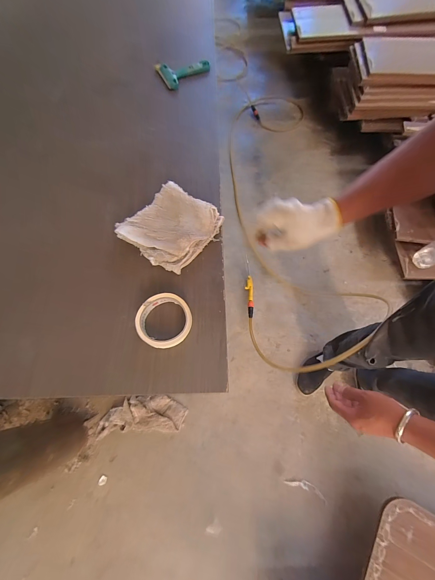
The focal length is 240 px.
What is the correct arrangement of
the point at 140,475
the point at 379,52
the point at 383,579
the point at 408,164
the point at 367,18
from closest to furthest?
the point at 408,164 → the point at 383,579 → the point at 140,475 → the point at 379,52 → the point at 367,18

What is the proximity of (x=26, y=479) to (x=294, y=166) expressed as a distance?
1.74m

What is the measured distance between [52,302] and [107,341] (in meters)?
0.13

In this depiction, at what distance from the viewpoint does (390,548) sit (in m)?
0.68

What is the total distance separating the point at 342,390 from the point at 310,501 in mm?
670

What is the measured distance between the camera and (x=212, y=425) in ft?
3.13

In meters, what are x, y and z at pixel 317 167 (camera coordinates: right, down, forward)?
(0.579, -0.709, 1.395)

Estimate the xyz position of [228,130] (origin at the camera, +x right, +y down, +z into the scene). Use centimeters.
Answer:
(6.5, -93.9, 142.0)

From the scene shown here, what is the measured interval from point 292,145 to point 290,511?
1771 mm

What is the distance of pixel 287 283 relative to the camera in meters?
1.15

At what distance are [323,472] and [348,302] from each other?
68.4 cm

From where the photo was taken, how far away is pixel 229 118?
4.785 ft

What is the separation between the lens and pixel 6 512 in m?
0.84

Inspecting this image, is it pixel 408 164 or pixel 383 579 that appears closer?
pixel 408 164

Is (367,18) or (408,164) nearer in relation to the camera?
(408,164)

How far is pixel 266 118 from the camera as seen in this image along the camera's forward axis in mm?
1510

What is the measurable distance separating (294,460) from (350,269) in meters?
0.86

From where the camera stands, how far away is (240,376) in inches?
39.92

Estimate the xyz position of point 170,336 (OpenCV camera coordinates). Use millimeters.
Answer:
(-82, 79, 414)

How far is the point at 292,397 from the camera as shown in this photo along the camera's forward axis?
981 millimetres

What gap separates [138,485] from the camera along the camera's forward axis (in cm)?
87.2

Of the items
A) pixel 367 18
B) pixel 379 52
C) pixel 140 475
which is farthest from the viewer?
pixel 367 18

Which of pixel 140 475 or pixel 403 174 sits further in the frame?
pixel 140 475
